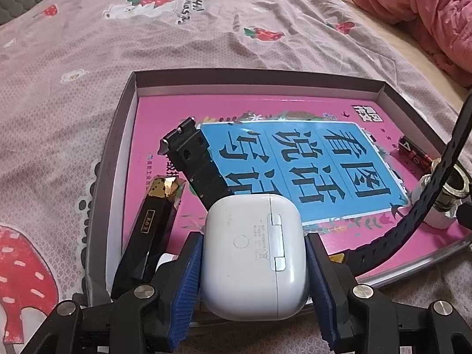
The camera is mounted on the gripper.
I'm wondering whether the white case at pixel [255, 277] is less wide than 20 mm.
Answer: No.
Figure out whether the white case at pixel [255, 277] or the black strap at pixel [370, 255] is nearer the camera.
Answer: the white case
